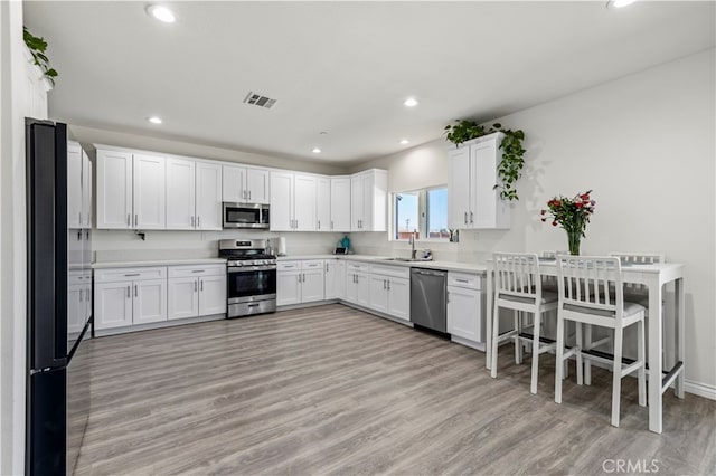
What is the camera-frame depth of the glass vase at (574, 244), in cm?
277.9
